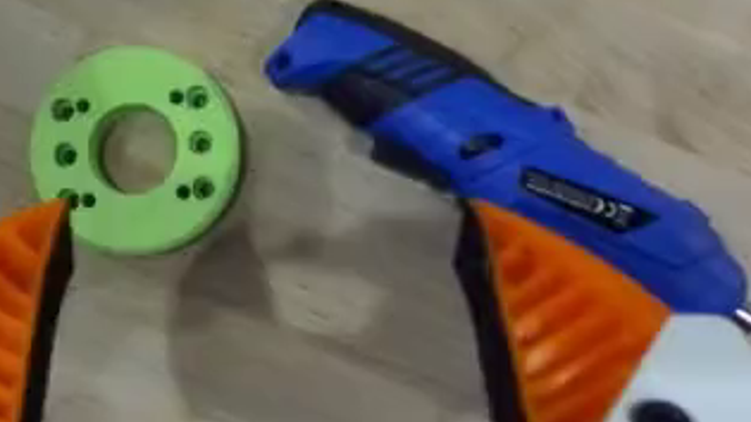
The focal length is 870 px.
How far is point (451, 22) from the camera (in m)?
0.370
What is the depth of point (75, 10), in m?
0.383
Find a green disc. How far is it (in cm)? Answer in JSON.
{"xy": [122, 79], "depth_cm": 36.3}
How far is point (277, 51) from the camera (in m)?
0.347
